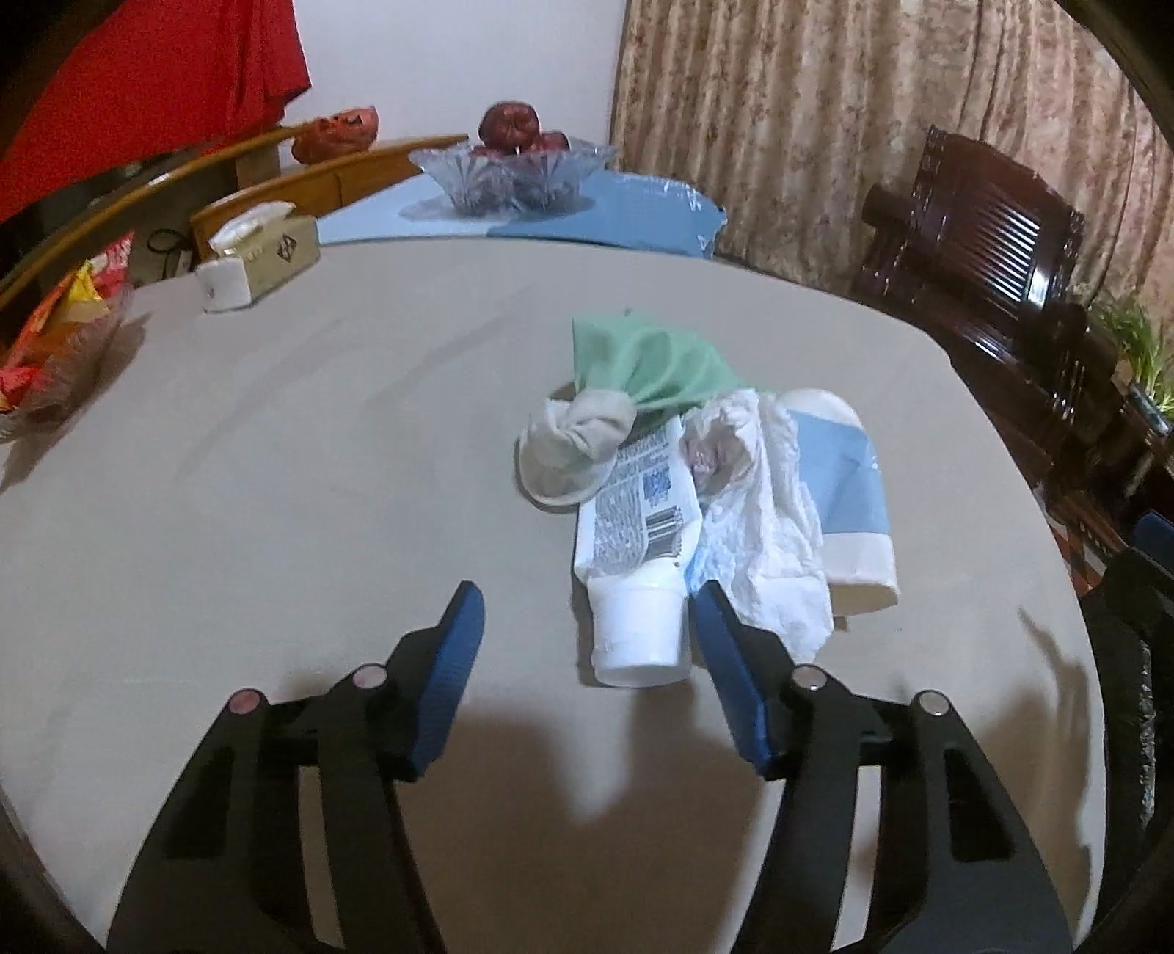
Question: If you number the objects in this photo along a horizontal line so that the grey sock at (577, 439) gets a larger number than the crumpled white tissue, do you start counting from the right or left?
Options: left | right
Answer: right

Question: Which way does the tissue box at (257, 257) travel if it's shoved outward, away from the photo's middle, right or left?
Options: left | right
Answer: left

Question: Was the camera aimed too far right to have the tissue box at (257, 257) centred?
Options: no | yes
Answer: yes

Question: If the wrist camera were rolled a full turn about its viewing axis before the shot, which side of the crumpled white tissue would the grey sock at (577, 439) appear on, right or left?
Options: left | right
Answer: left

